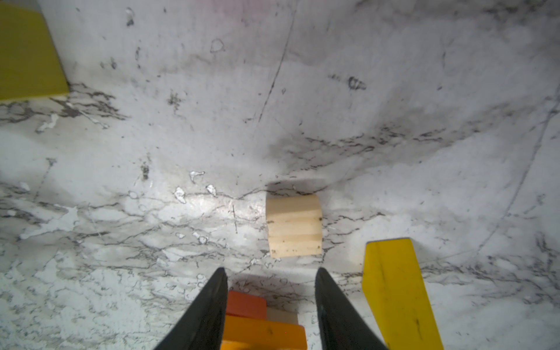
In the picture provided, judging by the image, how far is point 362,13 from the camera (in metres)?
0.08

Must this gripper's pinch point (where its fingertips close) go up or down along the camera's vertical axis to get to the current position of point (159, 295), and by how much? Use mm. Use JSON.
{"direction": "down", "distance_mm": 39}

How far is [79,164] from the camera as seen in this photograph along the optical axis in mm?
105

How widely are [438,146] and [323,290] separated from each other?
9.1 centimetres

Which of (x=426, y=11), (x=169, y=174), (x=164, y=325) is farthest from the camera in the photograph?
(x=164, y=325)

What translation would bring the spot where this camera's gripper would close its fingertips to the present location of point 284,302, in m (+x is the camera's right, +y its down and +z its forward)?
(0.011, 0.047, 0.056)

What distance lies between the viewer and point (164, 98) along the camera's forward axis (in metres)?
0.09

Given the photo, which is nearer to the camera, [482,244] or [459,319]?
[482,244]

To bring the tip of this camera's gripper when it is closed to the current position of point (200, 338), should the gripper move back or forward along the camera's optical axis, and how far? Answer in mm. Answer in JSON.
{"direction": "back", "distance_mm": 32}

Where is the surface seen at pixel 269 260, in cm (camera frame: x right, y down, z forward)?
(-0.2, 5.8, 13.3)

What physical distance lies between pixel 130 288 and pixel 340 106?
0.597 ft

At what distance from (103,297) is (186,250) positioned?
8.3 centimetres

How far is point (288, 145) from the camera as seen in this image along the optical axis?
102 mm

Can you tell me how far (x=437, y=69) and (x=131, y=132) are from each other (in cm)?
14.8

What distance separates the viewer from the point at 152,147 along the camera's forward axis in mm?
102

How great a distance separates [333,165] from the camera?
0.11 metres

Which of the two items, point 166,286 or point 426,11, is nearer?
point 426,11

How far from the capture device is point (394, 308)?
0.377 ft

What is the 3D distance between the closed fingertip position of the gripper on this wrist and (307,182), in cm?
5.1

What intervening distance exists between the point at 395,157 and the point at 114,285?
0.20m

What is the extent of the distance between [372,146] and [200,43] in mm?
94

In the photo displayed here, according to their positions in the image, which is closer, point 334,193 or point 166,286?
point 334,193

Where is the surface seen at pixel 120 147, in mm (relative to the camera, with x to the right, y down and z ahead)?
(-79, -10, 102)

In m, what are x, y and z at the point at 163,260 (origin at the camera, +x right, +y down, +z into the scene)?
(-0.074, 0.058, 0.133)

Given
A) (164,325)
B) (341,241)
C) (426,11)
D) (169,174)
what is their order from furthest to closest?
(164,325)
(341,241)
(169,174)
(426,11)

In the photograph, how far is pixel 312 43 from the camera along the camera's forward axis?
0.08 metres

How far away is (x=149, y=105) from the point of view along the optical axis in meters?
0.09
